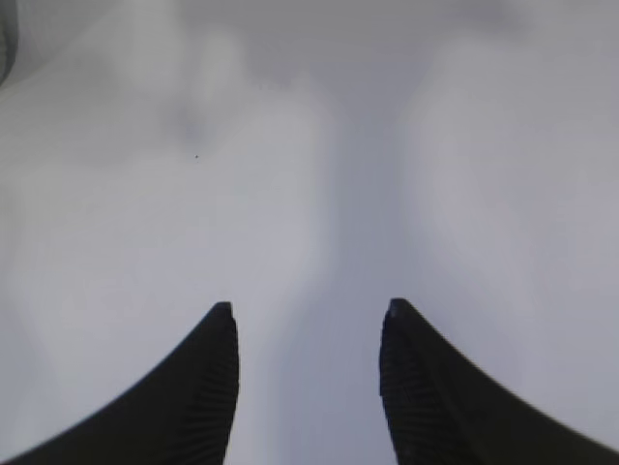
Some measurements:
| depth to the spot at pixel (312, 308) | 28.5 cm |
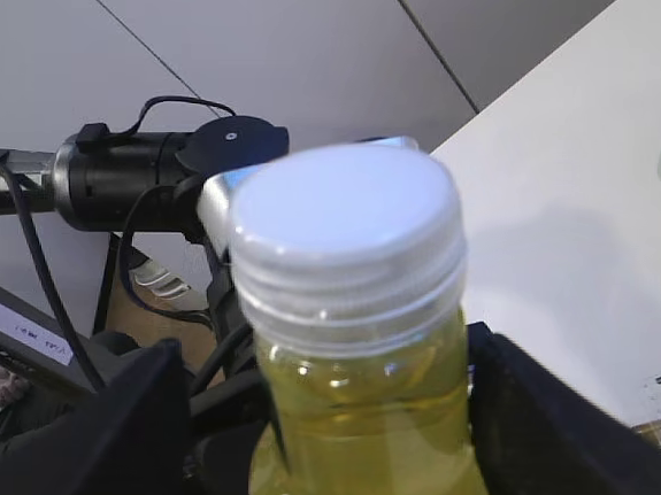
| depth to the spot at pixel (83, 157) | 35.8 cm |
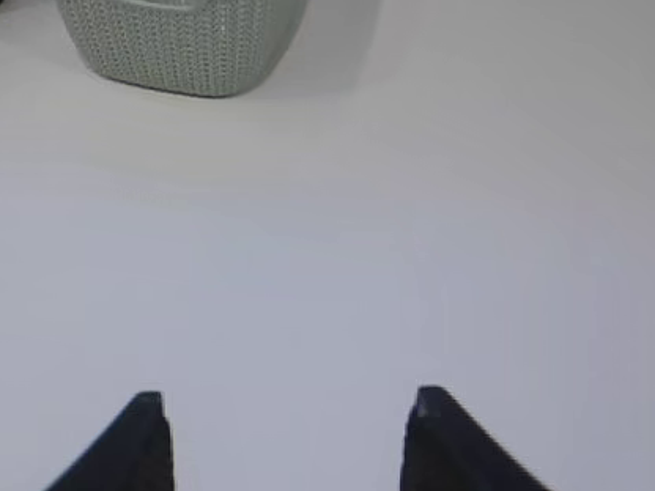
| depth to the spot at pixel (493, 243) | 45.3 cm |
